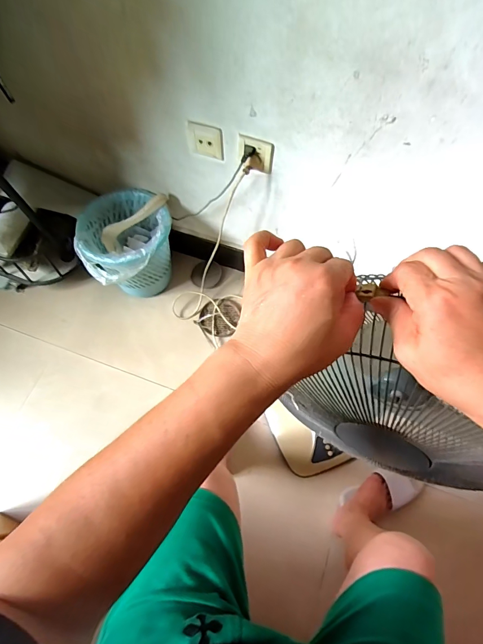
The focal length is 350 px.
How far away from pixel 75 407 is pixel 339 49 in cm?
127.3

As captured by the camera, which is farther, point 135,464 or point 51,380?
point 51,380

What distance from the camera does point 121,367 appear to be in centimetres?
122.6

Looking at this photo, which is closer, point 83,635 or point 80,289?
point 83,635

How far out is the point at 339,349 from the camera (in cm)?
26.6

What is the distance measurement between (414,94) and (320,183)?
25.6 centimetres

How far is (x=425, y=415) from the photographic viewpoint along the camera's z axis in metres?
0.389

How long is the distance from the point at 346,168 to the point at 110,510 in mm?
779

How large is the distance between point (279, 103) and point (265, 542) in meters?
1.052

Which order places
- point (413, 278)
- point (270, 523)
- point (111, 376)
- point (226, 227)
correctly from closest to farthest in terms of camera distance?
point (413, 278)
point (270, 523)
point (226, 227)
point (111, 376)

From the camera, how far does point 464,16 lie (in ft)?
1.702

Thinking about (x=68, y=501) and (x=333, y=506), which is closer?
(x=68, y=501)

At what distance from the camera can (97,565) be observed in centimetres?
21.4

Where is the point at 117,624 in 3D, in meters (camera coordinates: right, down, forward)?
(-0.155, 0.378, 0.440)

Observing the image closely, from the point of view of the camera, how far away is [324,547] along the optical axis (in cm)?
92.3

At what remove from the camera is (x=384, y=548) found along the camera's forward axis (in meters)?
0.558

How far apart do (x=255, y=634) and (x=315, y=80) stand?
0.854 meters

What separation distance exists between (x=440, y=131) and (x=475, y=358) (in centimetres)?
59.8

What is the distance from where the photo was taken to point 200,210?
3.574 feet

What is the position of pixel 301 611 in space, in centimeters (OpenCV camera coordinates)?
(14.6, 71.1, 86.5)

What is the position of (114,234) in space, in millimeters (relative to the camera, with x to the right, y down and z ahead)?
(-391, -271, 1087)

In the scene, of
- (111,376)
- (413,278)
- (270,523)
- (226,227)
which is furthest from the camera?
(111,376)

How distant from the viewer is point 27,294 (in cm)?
127.9
